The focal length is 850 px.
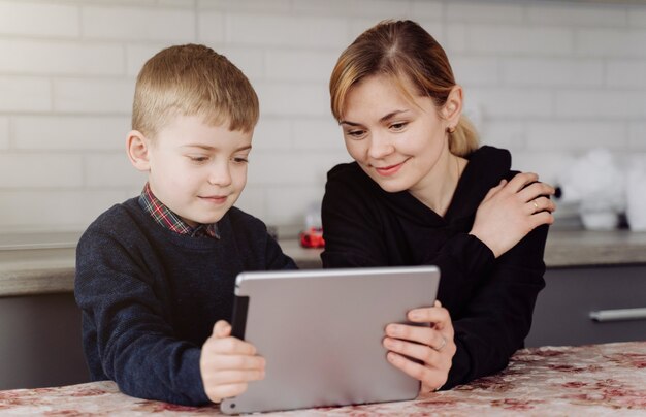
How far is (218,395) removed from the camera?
96 cm

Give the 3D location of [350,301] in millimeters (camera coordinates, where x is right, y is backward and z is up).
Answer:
(31, -957, -105)

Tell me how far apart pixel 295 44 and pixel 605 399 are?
1.71 meters

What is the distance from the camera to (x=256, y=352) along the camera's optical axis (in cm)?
95

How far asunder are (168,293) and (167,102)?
0.99 ft

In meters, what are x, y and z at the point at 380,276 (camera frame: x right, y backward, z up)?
(0.06, -0.95, -0.08)

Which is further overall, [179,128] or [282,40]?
[282,40]

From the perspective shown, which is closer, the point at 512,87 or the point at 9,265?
the point at 9,265

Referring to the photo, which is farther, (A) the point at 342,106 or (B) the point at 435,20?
(B) the point at 435,20

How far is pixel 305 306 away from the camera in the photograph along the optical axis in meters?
0.94

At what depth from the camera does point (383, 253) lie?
1.59 metres

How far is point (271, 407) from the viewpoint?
0.99m

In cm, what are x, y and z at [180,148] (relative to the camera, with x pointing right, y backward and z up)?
(-22, -129, 9)

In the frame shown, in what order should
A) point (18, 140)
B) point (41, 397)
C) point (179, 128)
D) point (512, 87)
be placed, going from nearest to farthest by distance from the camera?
point (41, 397)
point (179, 128)
point (18, 140)
point (512, 87)

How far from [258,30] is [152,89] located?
1178mm

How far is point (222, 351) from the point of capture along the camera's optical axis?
94 centimetres

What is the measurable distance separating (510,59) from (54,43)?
141 centimetres

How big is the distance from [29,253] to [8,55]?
1.80 ft

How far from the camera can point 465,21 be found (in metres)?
2.69

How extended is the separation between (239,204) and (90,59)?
0.58 meters

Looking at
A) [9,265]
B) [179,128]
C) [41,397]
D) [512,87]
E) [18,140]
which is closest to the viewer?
[41,397]

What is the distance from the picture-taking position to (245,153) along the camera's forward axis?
135 cm

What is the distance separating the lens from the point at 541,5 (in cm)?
277
